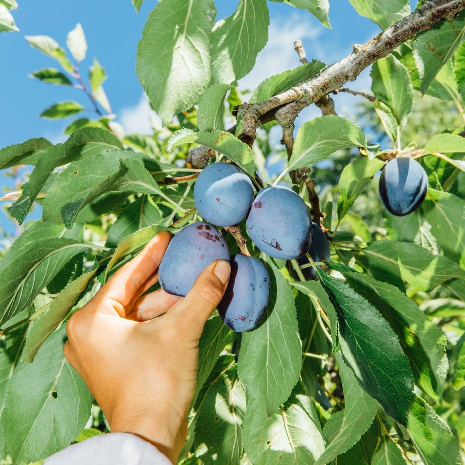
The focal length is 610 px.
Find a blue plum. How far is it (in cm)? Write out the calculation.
Location: (245, 294)
Edge pixels: (238, 332), (252, 257)
Size in pixels = sqrt((252 - 238)^2 + (332 - 257)^2) = 76 px
Physical size ≈ 4.8 cm
Distance from the camera = focal length * physical size / size in pixels = 610 * 4.8 / 76 = 38.5 cm
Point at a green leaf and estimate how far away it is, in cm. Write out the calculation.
Location: (272, 349)
Edge pixels: (265, 413), (278, 269)
Size in pixels = sqrt((278 - 265)^2 + (413 - 269)^2) = 145 px
Physical size ≈ 9.7 cm
Distance from the camera = focal length * physical size / size in pixels = 610 * 9.7 / 145 = 40.8 cm
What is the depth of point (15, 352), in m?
0.52
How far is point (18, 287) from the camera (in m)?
0.43
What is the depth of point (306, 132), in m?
0.39
